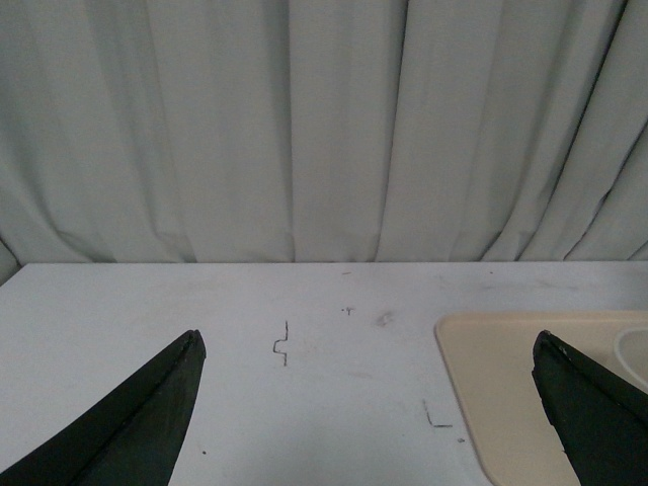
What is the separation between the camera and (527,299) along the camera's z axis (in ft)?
1.731

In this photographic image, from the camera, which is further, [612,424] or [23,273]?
[23,273]

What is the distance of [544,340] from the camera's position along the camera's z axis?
0.316 feet

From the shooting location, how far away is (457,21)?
400 mm

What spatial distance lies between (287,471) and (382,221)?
32.5 cm

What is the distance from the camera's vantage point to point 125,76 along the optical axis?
1.408 feet

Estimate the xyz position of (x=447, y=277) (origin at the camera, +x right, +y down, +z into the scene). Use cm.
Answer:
(17.4, 4.1, 57.0)

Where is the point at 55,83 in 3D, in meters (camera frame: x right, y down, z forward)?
(-0.283, -0.174, 0.421)

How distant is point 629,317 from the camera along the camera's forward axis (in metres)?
0.492

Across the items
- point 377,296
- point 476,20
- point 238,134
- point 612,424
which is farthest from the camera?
point 377,296

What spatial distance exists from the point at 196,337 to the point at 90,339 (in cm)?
44.2

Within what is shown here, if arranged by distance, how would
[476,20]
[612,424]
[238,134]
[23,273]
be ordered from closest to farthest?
1. [612,424]
2. [476,20]
3. [238,134]
4. [23,273]

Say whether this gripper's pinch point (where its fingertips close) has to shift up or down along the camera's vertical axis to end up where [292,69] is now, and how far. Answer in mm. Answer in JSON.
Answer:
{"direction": "up", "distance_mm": 208}

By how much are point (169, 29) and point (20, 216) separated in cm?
33.3

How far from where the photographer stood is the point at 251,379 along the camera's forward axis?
0.412m

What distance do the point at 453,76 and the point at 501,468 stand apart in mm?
379

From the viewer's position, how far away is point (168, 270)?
582mm

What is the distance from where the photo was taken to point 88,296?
0.530 metres

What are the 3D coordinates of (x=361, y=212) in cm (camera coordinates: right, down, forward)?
(5.0, -4.8, 53.0)

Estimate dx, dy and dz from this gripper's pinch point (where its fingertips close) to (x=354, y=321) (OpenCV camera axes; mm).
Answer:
(29, 66, 386)

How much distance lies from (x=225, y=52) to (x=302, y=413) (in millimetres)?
368

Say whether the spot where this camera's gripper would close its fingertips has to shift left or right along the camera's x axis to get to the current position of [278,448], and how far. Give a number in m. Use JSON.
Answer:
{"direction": "left", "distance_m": 0.048}

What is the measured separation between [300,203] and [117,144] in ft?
0.729

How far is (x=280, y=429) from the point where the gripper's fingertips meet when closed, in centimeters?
30.0

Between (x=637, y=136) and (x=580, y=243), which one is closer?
(x=637, y=136)

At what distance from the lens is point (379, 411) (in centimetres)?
37.9

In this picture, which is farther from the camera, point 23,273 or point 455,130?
point 23,273
